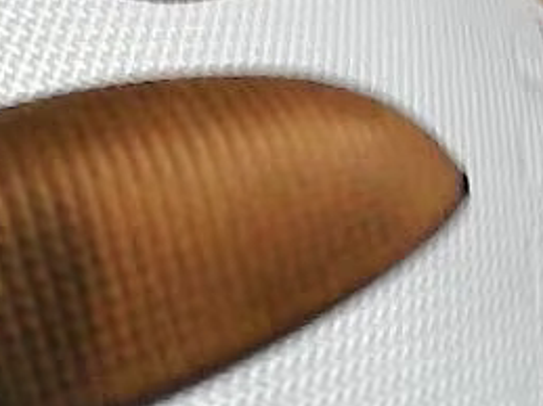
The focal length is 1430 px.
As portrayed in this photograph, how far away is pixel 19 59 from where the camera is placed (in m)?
0.325

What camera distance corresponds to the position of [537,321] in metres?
0.388

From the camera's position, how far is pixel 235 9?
1.308 feet

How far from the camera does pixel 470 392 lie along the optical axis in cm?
34.5

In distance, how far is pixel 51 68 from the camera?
0.329 meters

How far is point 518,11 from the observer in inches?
21.08

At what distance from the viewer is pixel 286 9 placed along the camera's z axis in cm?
41.7

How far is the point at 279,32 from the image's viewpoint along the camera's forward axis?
405mm

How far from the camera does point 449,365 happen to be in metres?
0.347

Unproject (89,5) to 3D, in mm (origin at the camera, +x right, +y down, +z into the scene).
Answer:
(-46, -50, 357)

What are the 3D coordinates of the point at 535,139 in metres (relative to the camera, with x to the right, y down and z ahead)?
(0.090, -0.022, 0.465)
